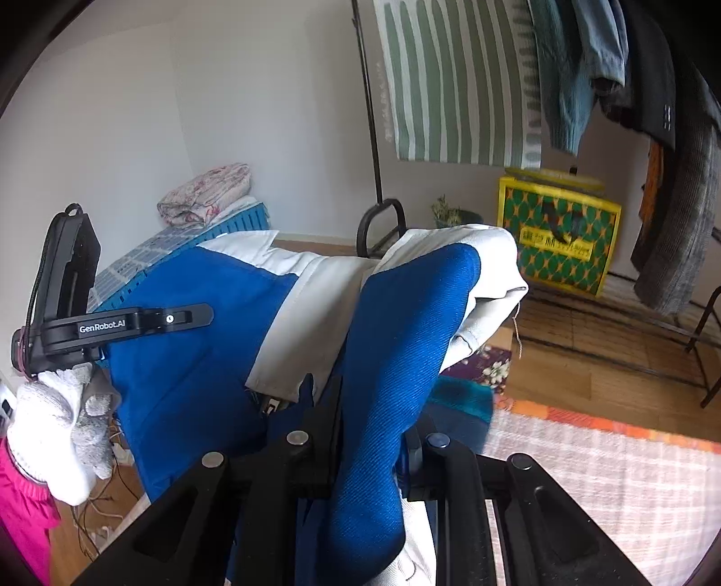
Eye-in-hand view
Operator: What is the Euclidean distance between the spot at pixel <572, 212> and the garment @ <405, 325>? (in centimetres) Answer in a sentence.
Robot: A straight line from the spot at pixel <572, 212> to the garment @ <405, 325> would be 67.0 centimetres long.
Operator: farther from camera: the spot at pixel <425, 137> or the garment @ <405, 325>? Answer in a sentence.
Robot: Between the spot at pixel <425, 137> and the garment @ <405, 325>, the one lying at greater depth is the spot at pixel <425, 137>.
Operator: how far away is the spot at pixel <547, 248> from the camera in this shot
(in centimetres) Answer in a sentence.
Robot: In this image, the depth of the spot at pixel <547, 248> is roughly 57.9 centimetres.
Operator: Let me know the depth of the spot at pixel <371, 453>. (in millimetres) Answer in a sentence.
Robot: Looking through the camera, the spot at pixel <371, 453> is about 73 millimetres away.
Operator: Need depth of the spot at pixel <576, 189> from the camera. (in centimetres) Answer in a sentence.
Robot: Seen from the camera, the spot at pixel <576, 189> lies at a depth of 49.0 centimetres.
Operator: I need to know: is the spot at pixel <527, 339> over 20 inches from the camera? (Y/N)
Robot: Y.
